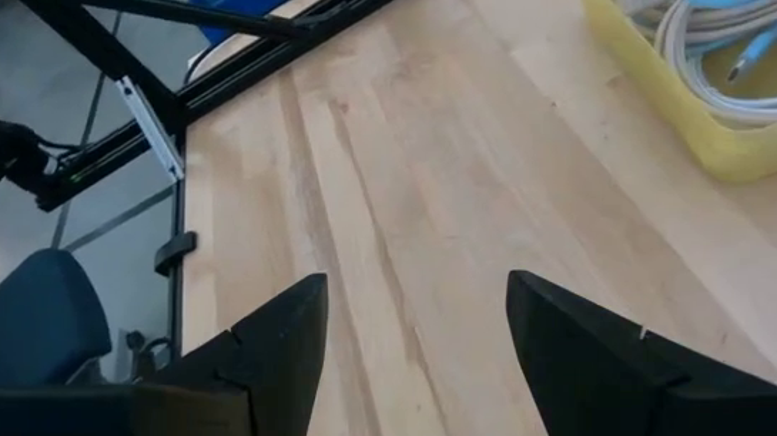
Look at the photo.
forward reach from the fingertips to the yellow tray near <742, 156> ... 7.6in
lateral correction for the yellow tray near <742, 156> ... Right
